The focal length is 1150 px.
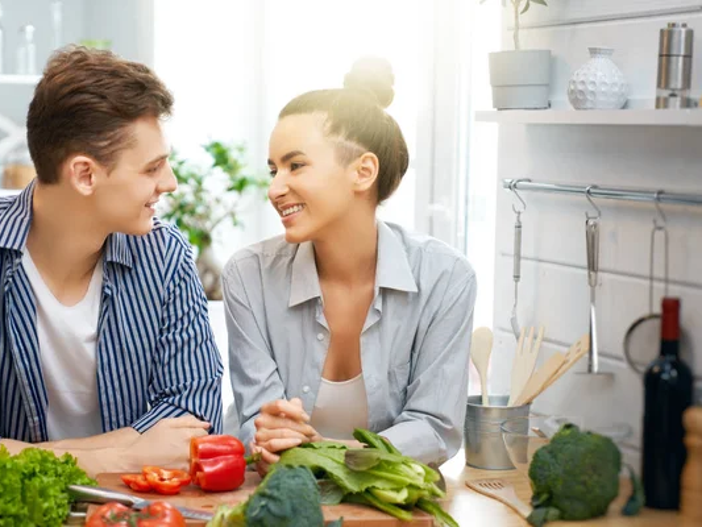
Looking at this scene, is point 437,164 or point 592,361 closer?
point 592,361

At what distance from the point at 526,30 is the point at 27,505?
1.48 metres

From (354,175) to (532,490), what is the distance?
0.75 meters

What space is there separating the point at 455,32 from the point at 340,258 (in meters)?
1.08

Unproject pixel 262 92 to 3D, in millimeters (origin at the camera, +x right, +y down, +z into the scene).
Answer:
(-376, -727, 4892)

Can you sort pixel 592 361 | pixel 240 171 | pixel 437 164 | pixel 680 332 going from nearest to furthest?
1. pixel 680 332
2. pixel 592 361
3. pixel 437 164
4. pixel 240 171

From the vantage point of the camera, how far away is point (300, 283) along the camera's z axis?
7.86ft

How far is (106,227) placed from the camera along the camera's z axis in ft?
7.46

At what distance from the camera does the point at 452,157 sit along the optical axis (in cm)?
324

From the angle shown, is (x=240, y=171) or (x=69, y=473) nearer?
(x=69, y=473)

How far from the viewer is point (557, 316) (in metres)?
2.40

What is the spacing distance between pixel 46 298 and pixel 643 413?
120cm

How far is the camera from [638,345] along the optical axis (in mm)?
1871

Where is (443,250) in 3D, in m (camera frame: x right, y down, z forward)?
(0.20, -0.03, 2.45)

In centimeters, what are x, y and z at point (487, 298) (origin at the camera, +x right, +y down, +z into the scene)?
(35, 9, 290)

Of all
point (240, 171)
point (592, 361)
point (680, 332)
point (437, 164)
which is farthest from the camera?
point (240, 171)

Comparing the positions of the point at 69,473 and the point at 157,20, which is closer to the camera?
the point at 69,473

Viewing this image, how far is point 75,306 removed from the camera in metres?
2.34

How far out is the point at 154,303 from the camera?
2.40 meters

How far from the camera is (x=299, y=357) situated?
240 cm

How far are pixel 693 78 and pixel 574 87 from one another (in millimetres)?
249

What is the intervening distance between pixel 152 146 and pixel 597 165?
870 millimetres

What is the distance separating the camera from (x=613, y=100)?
212 cm
